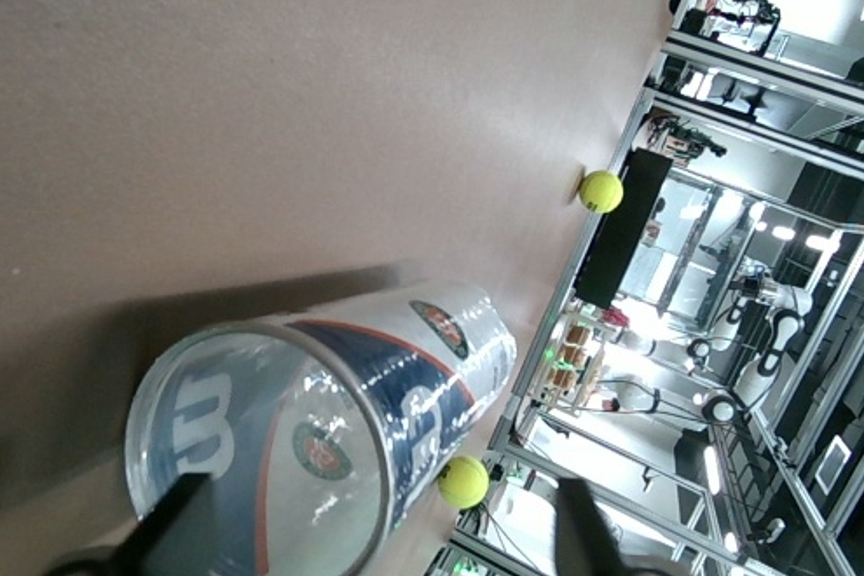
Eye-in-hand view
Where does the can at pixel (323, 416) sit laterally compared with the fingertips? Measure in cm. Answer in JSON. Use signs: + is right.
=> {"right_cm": -2.0}
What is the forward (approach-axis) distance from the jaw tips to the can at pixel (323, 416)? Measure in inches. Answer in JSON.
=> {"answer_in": 1.3}
